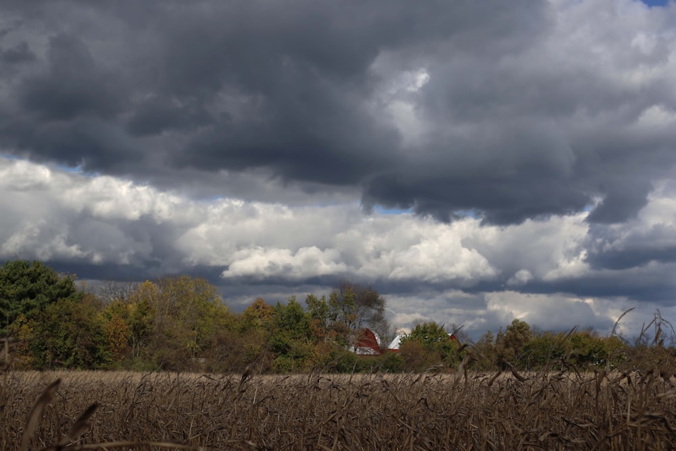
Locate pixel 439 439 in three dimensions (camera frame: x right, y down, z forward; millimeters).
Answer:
(969, 2034, 5641)

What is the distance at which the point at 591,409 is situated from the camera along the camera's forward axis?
6.62 meters

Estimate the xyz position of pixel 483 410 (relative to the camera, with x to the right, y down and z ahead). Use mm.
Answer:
(1519, 1934, 6207)

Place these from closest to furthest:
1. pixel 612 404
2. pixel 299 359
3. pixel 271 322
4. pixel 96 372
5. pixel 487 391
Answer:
pixel 487 391 < pixel 612 404 < pixel 96 372 < pixel 299 359 < pixel 271 322

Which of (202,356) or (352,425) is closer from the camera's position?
(352,425)

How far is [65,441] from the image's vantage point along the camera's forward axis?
151 cm

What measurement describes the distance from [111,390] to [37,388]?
1.37 meters

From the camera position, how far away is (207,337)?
6400cm

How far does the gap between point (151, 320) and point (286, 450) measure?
2846 inches

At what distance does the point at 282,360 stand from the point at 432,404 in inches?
1894

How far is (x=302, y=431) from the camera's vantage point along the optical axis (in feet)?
17.2

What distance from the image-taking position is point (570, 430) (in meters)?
5.46

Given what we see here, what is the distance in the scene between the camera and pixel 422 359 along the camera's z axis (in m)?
11.3

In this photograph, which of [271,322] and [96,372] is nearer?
[96,372]

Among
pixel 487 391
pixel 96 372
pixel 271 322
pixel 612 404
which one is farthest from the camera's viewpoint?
pixel 271 322

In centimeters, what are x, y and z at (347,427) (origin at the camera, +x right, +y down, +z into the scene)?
(9, 199, 582)

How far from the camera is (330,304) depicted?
75.1 metres

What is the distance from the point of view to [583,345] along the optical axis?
140ft

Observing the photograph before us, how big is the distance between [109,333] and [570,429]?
64.7 meters

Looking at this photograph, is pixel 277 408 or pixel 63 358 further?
pixel 63 358

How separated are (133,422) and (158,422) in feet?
1.99

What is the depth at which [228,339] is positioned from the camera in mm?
62625

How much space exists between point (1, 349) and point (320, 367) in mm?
4232
